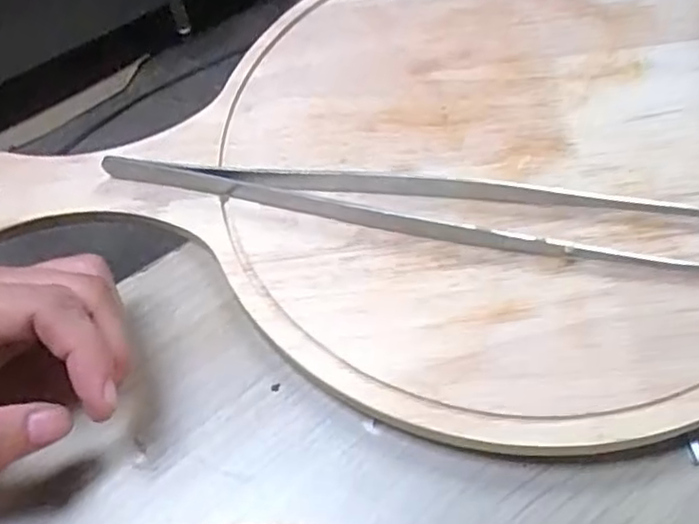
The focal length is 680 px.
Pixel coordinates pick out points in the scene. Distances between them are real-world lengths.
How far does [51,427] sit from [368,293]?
0.126 metres

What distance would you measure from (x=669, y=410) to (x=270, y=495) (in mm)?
150

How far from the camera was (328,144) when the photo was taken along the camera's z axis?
13.07 inches

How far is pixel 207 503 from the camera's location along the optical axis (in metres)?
0.255

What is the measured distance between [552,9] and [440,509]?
26.5cm

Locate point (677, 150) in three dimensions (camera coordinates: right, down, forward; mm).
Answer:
(150, -51, 305)

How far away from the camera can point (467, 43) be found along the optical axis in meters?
0.357

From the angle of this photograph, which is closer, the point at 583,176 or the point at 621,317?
the point at 621,317

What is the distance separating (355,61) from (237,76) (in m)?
0.062

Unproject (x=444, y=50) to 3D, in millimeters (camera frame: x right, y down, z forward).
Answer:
(50, -111, 357)

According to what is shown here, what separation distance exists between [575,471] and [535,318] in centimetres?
6.0

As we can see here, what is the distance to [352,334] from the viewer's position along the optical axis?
0.903 feet

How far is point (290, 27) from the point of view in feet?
1.239

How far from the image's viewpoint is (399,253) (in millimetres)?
294

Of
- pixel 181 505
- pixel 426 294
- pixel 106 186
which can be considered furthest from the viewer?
pixel 106 186

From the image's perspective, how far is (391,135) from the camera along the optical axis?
33.0cm

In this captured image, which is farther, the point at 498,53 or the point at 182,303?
the point at 498,53

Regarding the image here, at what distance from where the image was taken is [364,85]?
349 mm

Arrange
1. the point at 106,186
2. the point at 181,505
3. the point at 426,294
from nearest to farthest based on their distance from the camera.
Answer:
the point at 181,505
the point at 426,294
the point at 106,186

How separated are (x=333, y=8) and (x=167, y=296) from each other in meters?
0.191

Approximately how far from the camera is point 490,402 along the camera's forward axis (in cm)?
25.2

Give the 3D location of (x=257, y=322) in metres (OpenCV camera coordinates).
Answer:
(-0.038, 0.025, 0.285)
